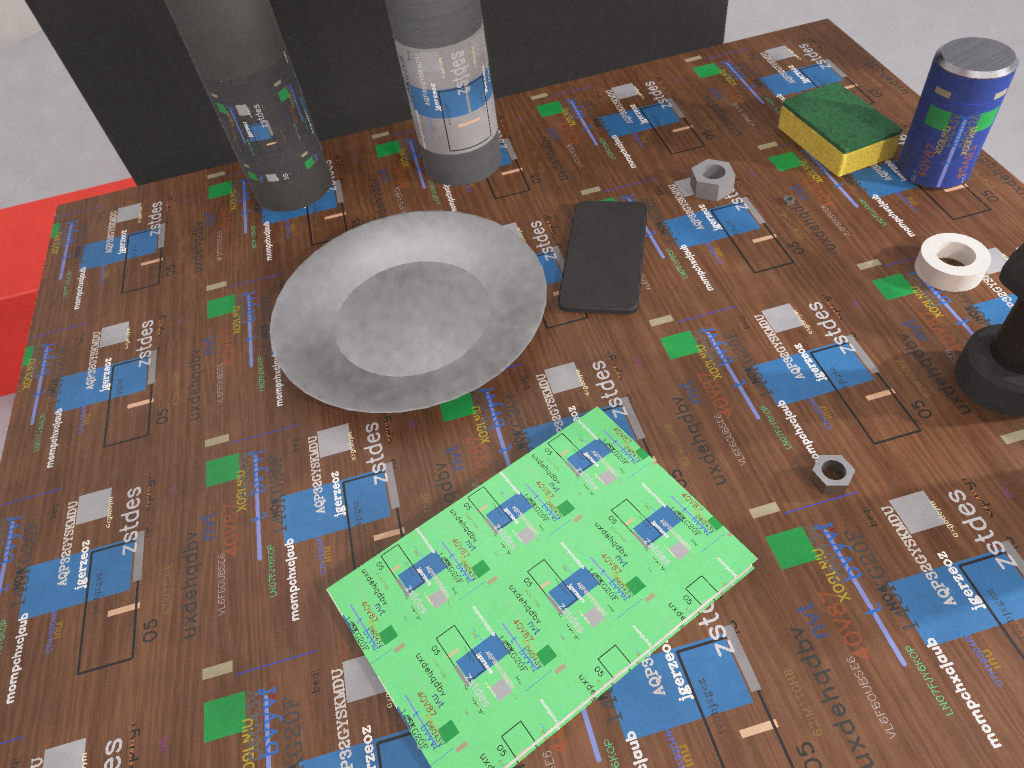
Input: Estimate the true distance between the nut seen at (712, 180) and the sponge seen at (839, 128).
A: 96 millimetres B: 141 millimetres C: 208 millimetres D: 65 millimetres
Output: B: 141 millimetres
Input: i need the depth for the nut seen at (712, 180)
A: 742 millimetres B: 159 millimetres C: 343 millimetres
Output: A: 742 millimetres
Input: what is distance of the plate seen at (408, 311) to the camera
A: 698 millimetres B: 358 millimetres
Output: A: 698 millimetres
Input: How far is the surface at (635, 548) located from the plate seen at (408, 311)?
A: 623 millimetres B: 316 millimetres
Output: B: 316 millimetres
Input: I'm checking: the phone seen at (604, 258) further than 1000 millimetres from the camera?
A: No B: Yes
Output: A: No
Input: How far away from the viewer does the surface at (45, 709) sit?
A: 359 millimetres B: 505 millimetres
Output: B: 505 millimetres
